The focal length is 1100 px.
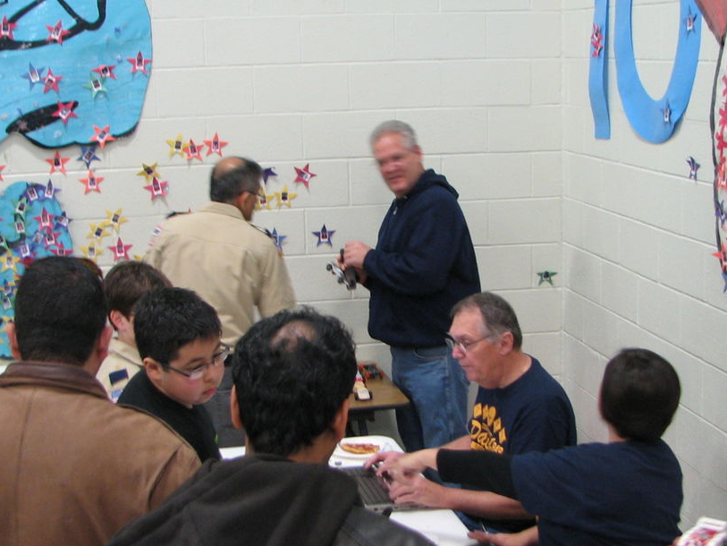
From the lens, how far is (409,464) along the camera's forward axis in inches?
110

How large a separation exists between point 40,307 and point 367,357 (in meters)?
3.18

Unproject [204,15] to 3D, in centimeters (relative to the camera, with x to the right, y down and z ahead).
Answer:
(-66, -107, 466)

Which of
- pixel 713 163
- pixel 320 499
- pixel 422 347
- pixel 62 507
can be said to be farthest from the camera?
pixel 422 347

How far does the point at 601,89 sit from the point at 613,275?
2.47 ft

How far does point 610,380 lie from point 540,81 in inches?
107

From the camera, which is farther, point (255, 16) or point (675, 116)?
point (255, 16)

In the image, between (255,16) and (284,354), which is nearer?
(284,354)

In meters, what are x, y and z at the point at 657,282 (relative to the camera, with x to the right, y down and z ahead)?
(1.07, 0.03, 4.01)

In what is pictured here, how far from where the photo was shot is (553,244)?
5018 mm

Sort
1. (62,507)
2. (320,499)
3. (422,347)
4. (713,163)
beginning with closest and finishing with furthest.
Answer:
(320,499) → (62,507) → (713,163) → (422,347)

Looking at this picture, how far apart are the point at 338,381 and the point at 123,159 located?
3.47 m

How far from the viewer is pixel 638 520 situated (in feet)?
7.92

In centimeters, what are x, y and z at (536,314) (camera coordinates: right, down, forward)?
(79, 19, 504)

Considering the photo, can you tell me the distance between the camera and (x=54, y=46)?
4588 millimetres

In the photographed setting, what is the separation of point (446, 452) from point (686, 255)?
1457 mm

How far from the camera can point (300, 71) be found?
15.6 feet

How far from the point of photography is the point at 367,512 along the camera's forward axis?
138cm

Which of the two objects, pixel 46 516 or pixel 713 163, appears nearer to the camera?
pixel 46 516

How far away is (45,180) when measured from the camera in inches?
184

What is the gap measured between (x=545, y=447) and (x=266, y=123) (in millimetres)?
2370

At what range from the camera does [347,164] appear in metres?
4.84

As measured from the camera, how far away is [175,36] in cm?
466
